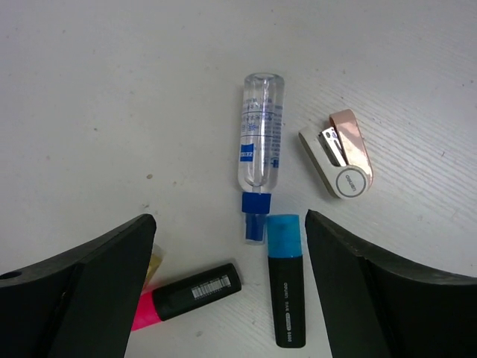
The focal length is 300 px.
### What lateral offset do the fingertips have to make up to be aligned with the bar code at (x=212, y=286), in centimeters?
1.7 cm left.

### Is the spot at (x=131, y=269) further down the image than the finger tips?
Yes.

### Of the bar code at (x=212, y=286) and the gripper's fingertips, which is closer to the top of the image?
The gripper's fingertips.

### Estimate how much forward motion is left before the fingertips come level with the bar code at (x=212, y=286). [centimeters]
Around 0.6 cm.

